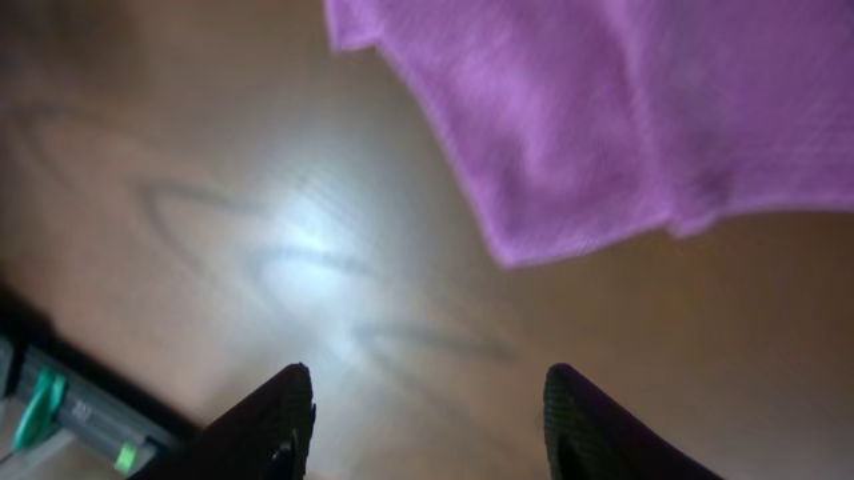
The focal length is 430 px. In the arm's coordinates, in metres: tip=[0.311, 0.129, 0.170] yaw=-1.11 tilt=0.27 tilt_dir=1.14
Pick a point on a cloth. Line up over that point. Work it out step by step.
Cloth: at (635, 115)
Where the gripper would land: (476, 231)
Offset right in the image ≈ 0.086 m
Offset up in the image ≈ 0.070 m
Image right, in the arm's axes = (cos(yaw), sin(yaw)) = (cos(-1.11), sin(-1.11)) = (0.445, -0.896)
Image up, in the arm's axes = (-sin(yaw), cos(yaw)) = (0.896, 0.445)
Move = offset right × image right + offset up × image up = 0.086 × (0.445, -0.896) + 0.070 × (0.896, 0.445) = (0.101, -0.046) m
Target = tip + move = (0.311, 0.129) + (0.101, -0.046) = (0.412, 0.083) m
Length of the move = √(0.101² + (-0.046)²) = 0.111 m
Lined up to begin with (within 0.02 m)? 0.111 ≥ 0.02, so no
